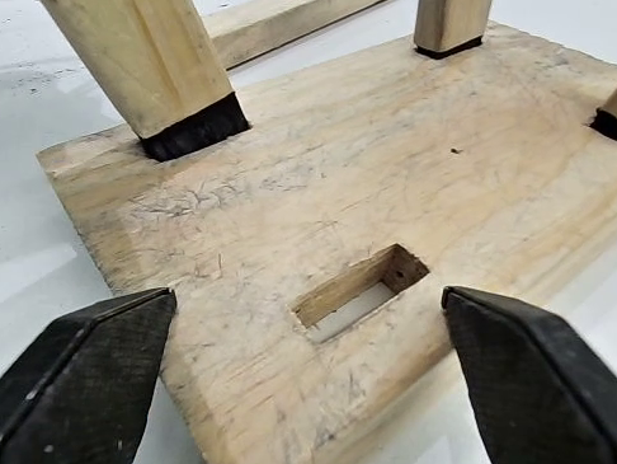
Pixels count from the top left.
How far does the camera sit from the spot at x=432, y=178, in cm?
About 13.6 centimeters.
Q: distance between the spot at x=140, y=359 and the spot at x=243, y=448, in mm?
About 29 millimeters.
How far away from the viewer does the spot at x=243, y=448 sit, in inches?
About 2.9 inches.
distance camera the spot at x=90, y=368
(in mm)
About 64 millimeters.
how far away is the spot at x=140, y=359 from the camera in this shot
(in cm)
About 8.0 centimeters.
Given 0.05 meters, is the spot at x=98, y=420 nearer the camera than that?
No.
